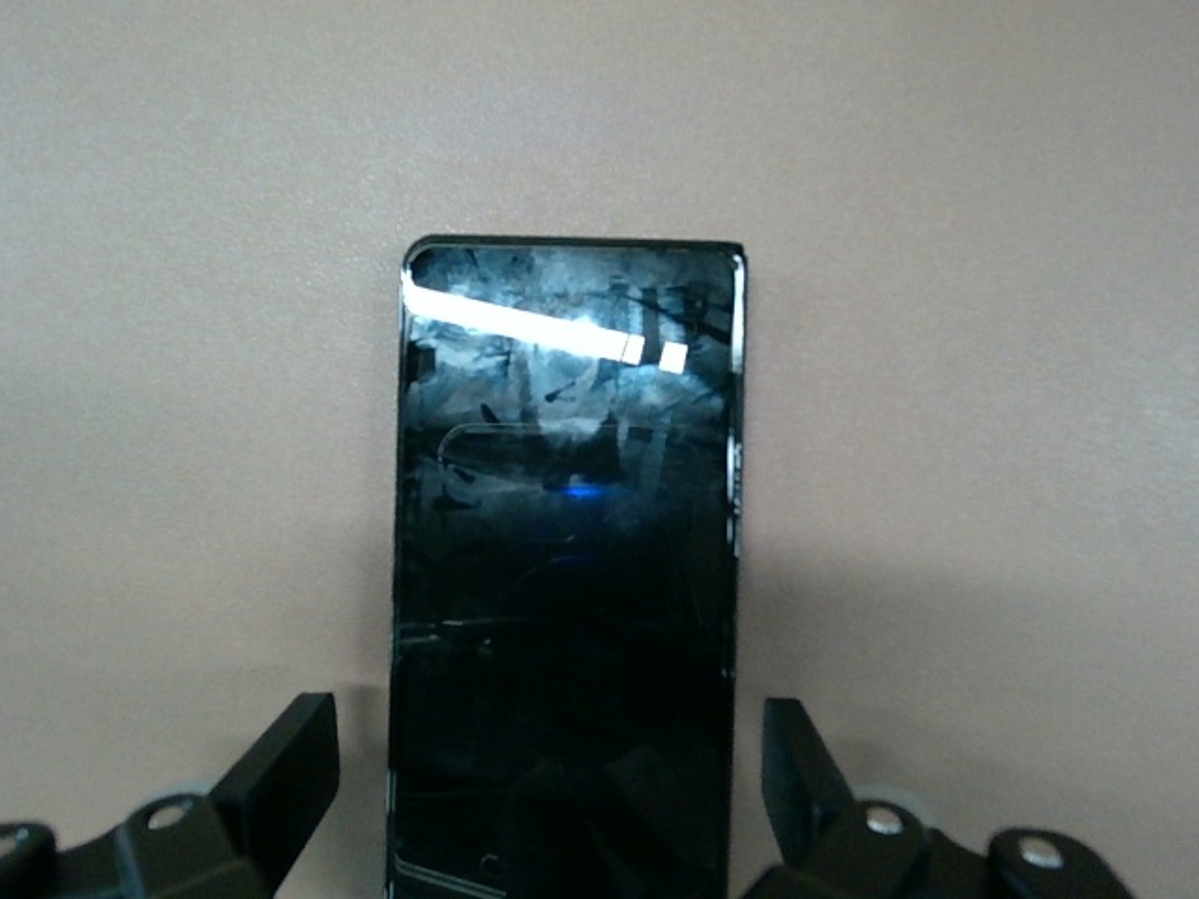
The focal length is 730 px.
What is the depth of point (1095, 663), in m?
0.163
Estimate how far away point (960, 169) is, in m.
0.160
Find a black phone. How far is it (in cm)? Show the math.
Pixel: (568, 486)
Opposite edges: (396, 566), (735, 574)
Size in pixels = √((735 - 396)² + (574 - 566)²) = 339 px
Real size ≈ 7.0 cm
Distance from the camera = focal length × real size / size in pixels = 730 × 7.0 / 339 = 15.1 cm
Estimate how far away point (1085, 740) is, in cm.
16.3
